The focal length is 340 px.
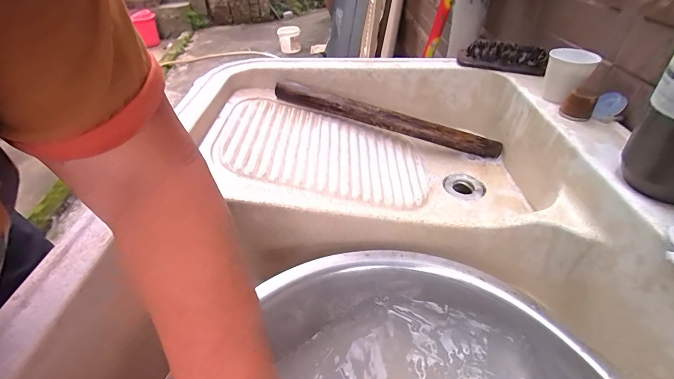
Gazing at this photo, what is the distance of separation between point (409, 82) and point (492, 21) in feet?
1.177

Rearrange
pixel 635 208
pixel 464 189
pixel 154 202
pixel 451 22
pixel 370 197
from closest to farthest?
pixel 154 202, pixel 635 208, pixel 370 197, pixel 464 189, pixel 451 22

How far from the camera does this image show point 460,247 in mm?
420

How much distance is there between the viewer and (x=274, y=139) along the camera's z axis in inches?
20.62

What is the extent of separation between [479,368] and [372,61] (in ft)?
1.672

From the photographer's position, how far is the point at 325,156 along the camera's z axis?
526 millimetres

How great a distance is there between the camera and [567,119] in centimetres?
44.7

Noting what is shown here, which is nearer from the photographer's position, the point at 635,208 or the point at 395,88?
the point at 635,208

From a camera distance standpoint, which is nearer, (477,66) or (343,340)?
(343,340)

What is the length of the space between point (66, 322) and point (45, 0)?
21.6 centimetres

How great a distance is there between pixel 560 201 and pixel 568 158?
0.055 m

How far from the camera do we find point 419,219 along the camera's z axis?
399 mm

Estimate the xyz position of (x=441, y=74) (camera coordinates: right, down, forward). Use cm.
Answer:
(19.2, -21.2, 61.6)

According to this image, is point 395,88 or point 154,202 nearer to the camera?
point 154,202

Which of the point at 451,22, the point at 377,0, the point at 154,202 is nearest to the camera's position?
the point at 154,202

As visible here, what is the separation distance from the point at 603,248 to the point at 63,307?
19.41 inches

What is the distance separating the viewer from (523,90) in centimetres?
52.1

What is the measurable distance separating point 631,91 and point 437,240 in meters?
0.309

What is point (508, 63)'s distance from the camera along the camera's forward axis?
570mm

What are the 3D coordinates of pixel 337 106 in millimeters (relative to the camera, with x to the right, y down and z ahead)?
(0, -147, 593)

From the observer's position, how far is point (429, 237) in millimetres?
409

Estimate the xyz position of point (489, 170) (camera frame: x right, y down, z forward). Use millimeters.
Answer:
(254, -32, 561)

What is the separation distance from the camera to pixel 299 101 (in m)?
0.607
